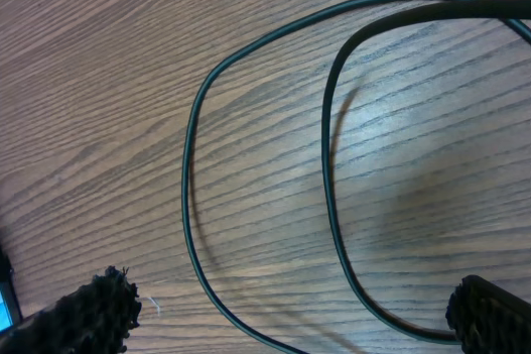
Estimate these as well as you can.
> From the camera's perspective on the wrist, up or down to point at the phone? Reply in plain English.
To point right at the phone, the image-frame shift for the gripper is down.
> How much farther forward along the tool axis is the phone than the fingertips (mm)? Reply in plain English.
Projected onto the approach axis, the distance from the fingertips to the phone comes to 144 mm.
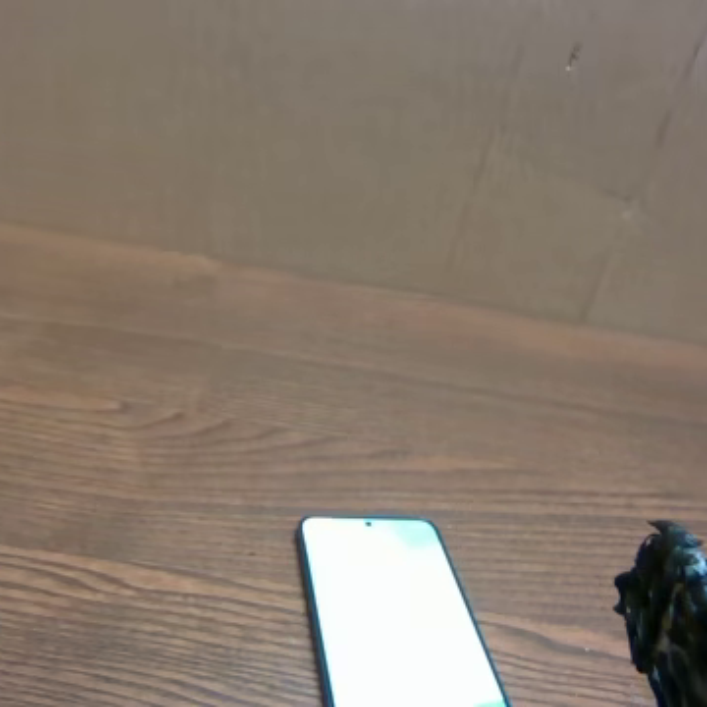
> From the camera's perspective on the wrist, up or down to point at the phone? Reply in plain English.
To point right at the phone, the image-frame shift for the gripper is down.
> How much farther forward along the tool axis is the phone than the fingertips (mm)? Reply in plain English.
Projected onto the approach axis, the distance from the fingertips to the phone comes to 120 mm.
